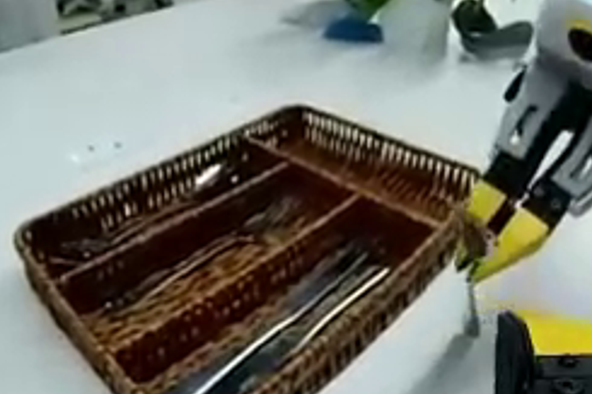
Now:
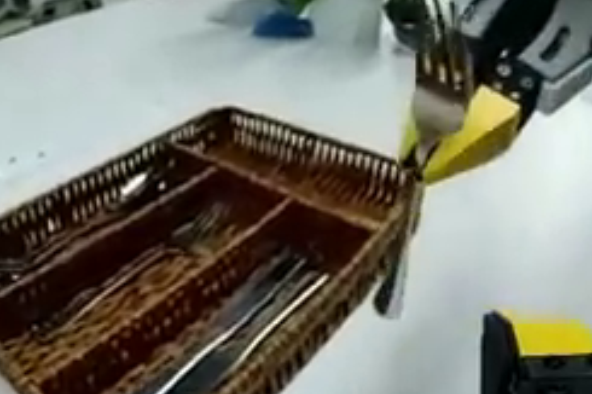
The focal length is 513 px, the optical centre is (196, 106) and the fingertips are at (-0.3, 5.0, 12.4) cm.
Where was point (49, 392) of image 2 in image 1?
[123, 362]
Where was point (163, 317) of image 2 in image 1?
[232, 299]
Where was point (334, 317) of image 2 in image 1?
[393, 307]
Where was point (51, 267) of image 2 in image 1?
[128, 247]
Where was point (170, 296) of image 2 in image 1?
[240, 279]
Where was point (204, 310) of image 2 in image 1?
[271, 295]
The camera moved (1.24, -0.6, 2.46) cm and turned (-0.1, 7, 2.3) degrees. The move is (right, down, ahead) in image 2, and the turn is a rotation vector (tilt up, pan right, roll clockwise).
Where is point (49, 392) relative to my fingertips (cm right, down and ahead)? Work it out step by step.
In image 1: (123, 362)
Lens distortion: too large to triangulate
Depth by eye ≈ 26.9 cm
Right of the camera ≈ -9.0 cm
Down from the camera ≈ 17.5 cm
Offset = (right, down, depth) - fingertips = (-9.0, 17.5, 26.9) - (-0.3, 5.0, 12.4) = (-8.7, 12.5, 14.5) cm
Between the fingers? no
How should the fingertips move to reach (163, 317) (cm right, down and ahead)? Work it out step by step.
In image 1: (232, 299)
Lens distortion: too large to triangulate
Depth by eye ≈ 32.7 cm
Right of the camera ≈ -2.3 cm
Down from the camera ≈ 14.4 cm
Offset = (right, down, depth) - fingertips = (-2.3, 14.4, 32.7) - (-0.3, 5.0, 12.4) = (-2.0, 9.4, 20.3) cm
Between the fingers? no
